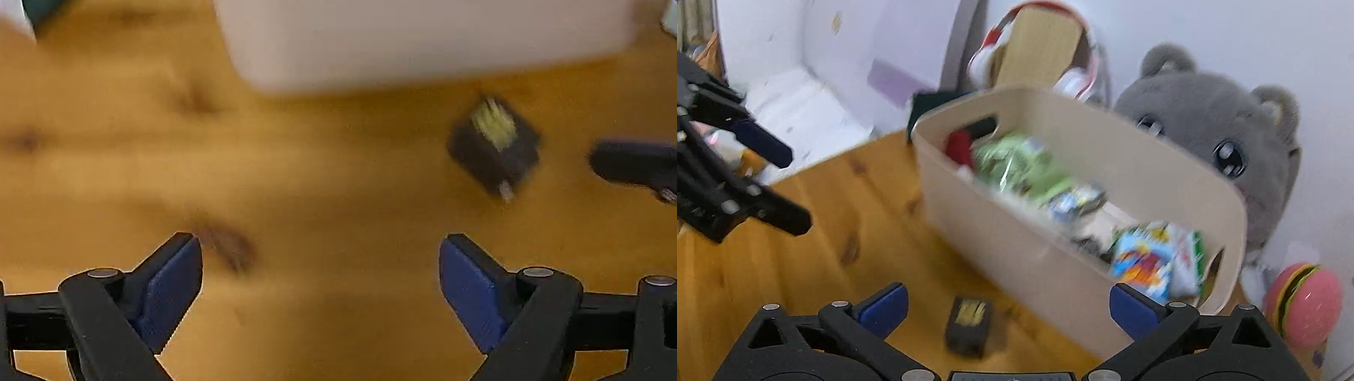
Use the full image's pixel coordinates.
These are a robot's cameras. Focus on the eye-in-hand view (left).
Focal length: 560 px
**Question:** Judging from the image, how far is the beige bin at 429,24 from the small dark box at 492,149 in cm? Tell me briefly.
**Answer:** Best guess: 7.2 centimetres.

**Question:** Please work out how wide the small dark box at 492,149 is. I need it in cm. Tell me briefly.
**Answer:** I'd estimate 4.7 centimetres.

